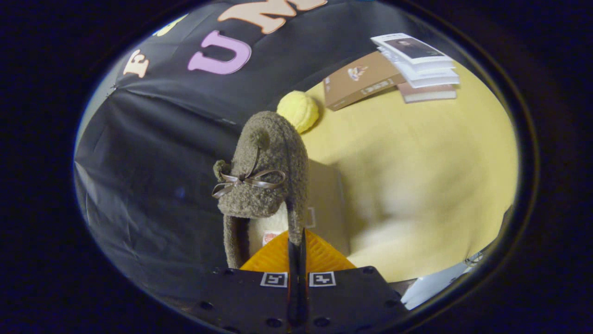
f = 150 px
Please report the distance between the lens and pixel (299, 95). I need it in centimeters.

Close to 45 centimeters.

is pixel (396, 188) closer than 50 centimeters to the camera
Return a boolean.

True

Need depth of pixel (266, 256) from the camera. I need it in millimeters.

That's 93 millimeters.

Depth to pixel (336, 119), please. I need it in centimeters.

44 centimeters or so.

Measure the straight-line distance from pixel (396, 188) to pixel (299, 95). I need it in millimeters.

It's about 430 millimeters.

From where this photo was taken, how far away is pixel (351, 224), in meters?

Roughly 0.33 meters from the viewpoint.

